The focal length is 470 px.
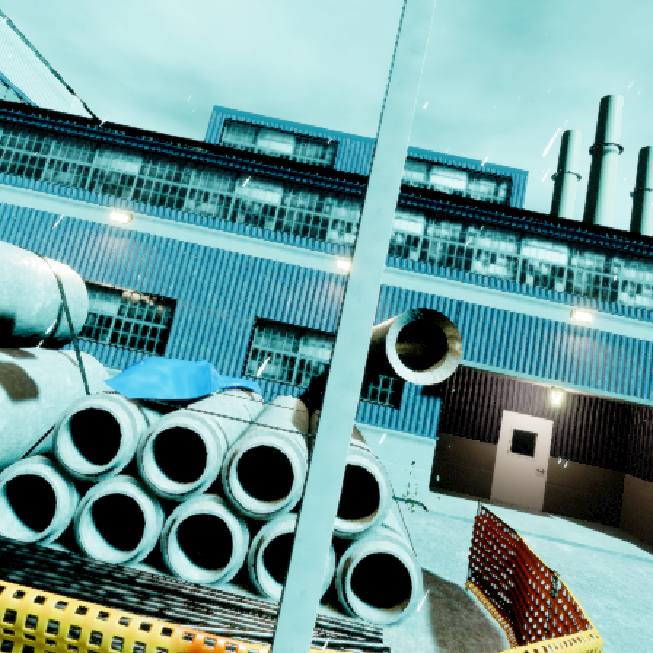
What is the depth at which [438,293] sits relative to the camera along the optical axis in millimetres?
12012

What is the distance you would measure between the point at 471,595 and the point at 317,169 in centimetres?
960

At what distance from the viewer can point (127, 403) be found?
20.2 ft

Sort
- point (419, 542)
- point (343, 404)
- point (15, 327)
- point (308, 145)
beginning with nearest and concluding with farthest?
point (343, 404) → point (15, 327) → point (419, 542) → point (308, 145)

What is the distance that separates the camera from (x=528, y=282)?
1226 centimetres

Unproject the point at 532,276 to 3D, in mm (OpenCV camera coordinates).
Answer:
(5424, -1373, 12275)

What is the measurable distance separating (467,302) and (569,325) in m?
2.66

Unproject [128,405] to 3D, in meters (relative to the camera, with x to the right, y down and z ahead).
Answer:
(-2.54, 0.99, 6.10)

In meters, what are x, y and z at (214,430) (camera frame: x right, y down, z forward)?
(-1.42, 1.29, 6.07)

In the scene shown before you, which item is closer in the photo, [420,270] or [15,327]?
[15,327]

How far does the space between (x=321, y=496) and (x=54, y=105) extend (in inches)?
1211

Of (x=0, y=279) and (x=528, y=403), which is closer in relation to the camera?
(x=0, y=279)

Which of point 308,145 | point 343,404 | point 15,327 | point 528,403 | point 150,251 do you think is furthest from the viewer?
point 308,145

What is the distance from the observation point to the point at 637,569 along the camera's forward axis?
10.6m

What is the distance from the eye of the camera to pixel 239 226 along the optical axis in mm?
11947

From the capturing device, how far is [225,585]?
19.7ft

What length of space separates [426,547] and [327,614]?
3.59 meters

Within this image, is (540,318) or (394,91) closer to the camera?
(394,91)

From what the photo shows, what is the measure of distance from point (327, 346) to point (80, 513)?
23.0 ft

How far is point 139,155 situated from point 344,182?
5608 mm

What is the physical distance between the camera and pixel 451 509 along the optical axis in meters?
11.7

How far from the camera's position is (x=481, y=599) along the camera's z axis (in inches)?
288

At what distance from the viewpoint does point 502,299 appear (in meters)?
12.1
